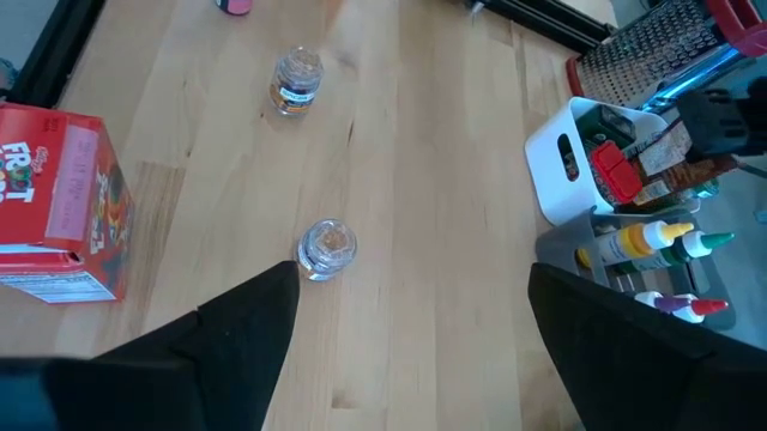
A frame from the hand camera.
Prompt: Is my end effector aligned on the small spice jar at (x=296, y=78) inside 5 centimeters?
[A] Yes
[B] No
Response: [B] No

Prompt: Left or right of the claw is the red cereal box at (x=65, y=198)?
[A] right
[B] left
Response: [B] left

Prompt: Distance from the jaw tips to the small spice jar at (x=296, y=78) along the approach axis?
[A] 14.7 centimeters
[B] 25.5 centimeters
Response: [B] 25.5 centimeters

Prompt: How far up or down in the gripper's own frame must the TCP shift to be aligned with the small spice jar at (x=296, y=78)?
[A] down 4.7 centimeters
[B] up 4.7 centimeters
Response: [B] up 4.7 centimeters

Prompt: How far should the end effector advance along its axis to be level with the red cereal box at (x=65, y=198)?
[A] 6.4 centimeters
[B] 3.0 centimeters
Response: [A] 6.4 centimeters

